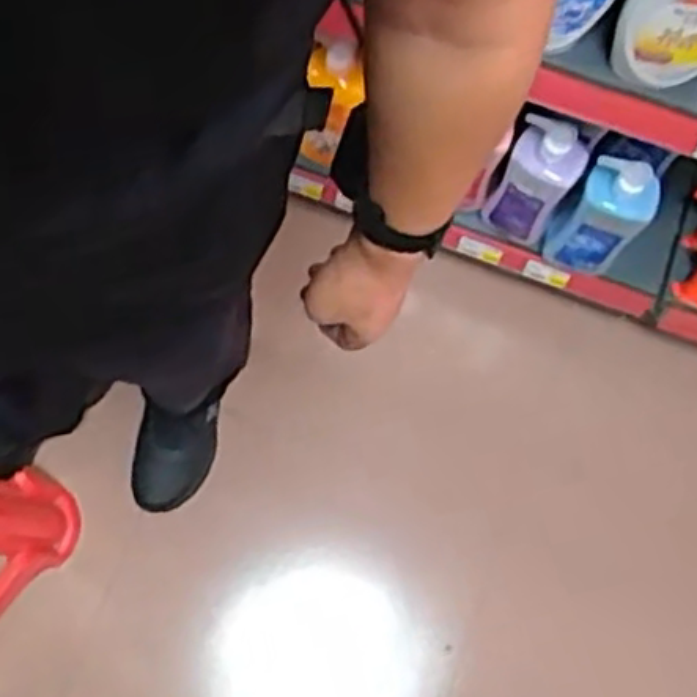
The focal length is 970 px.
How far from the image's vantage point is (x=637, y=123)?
1063mm

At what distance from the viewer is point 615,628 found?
1685 millimetres

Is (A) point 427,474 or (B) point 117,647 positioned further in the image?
(A) point 427,474

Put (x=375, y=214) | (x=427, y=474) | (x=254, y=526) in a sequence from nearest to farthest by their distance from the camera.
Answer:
1. (x=375, y=214)
2. (x=254, y=526)
3. (x=427, y=474)

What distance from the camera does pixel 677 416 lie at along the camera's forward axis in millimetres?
1728

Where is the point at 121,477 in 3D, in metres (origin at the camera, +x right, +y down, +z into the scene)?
(-0.334, 0.187, 1.407)

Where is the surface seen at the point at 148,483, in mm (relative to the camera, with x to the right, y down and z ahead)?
(-288, 192, 1378)

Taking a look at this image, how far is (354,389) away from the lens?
1688 millimetres

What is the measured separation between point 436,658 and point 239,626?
1.001 ft

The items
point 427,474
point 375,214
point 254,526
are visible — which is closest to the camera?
point 375,214

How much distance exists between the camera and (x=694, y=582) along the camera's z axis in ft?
5.44

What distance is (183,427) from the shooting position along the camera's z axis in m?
1.34

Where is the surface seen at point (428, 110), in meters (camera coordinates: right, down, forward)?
(0.041, -0.124, 0.503)

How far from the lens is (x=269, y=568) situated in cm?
150.9

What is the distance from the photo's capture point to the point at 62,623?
54.70 inches

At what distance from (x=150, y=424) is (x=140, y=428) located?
0.02 metres

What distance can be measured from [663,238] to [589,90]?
0.38 metres

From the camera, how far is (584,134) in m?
1.20

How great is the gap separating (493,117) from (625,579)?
1368mm

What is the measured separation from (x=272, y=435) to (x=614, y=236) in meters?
0.64

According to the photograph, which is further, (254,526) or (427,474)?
(427,474)

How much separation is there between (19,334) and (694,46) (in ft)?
2.38

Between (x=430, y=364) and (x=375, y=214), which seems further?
(x=430, y=364)
